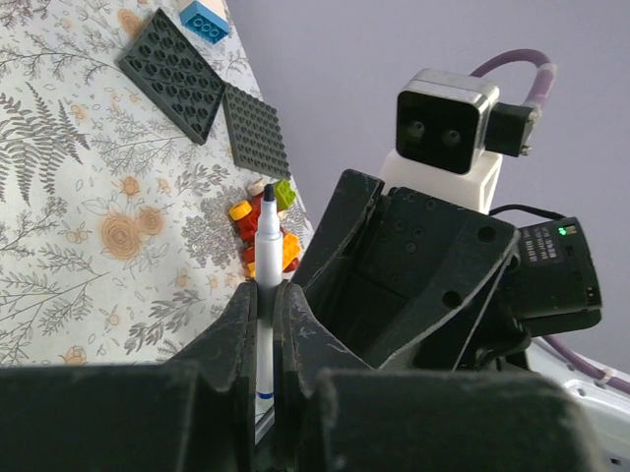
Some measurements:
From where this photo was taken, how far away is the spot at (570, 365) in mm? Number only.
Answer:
337
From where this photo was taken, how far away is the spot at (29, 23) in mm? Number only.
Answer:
352
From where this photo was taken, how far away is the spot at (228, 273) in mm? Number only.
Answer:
487
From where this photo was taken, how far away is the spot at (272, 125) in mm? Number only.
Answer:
667
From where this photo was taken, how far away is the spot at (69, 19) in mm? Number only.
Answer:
393
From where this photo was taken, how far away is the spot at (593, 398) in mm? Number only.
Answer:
321
